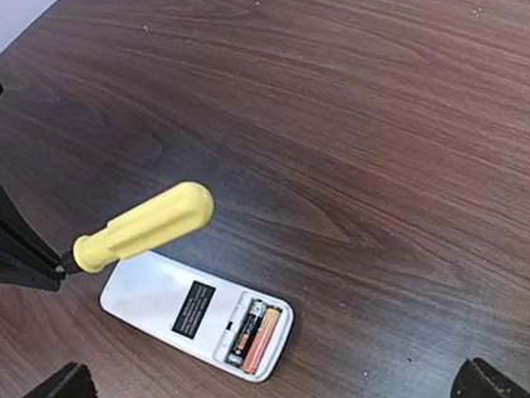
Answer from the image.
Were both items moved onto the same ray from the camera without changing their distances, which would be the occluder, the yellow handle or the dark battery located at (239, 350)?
the yellow handle
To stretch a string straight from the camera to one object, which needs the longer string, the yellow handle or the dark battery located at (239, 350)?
the dark battery
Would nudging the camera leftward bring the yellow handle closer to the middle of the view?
yes
